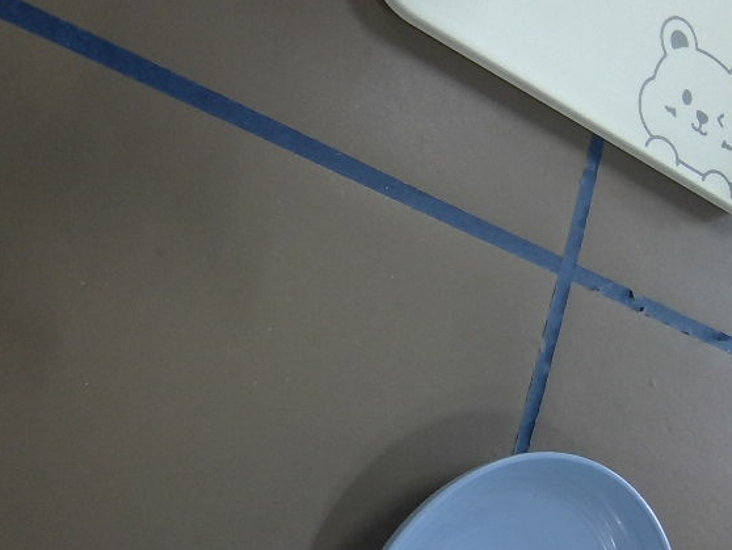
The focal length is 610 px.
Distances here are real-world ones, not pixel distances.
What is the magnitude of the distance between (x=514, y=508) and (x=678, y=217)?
7.80 inches

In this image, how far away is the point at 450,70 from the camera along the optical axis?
0.30 m

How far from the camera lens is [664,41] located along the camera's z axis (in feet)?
1.18

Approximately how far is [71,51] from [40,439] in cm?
14.6

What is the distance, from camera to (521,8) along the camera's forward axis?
31.5 cm

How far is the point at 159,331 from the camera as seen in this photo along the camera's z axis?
0.24 meters

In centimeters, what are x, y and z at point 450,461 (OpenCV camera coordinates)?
(4.1, 9.0, 29.2)

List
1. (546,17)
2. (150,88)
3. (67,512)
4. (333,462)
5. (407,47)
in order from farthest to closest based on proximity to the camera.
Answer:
1. (546,17)
2. (407,47)
3. (333,462)
4. (150,88)
5. (67,512)

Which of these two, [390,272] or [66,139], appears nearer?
[66,139]

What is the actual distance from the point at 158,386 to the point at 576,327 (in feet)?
0.70

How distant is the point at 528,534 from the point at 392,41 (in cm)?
25.0

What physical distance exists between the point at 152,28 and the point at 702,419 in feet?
1.19

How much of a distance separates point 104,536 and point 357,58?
22.6 centimetres

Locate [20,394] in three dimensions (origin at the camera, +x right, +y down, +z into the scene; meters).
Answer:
(-0.125, 0.043, 0.219)

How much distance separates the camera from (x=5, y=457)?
0.709 ft

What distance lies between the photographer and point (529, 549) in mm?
304

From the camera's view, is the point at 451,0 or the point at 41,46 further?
the point at 451,0

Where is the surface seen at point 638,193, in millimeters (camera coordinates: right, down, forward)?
(156, -46, 351)

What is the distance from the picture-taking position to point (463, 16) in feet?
0.98

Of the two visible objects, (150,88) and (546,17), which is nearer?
(150,88)

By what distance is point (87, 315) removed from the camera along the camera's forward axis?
230 millimetres

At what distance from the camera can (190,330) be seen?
0.24 m

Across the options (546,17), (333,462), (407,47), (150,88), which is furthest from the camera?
(546,17)
